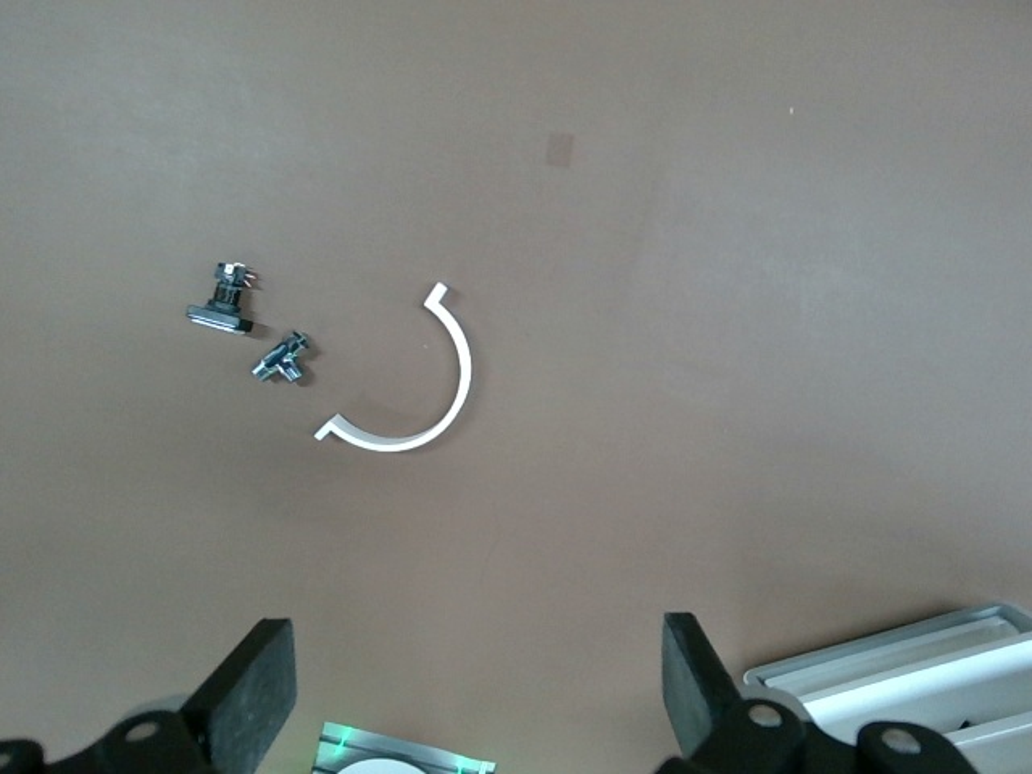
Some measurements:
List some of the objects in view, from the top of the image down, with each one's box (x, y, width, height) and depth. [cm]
white curved plastic handle: [314, 282, 158, 171]; 61.3 cm
metal pipe fitting: [252, 331, 58, 51]; 60.0 cm
gray box: [745, 603, 287, 171]; 56.2 cm

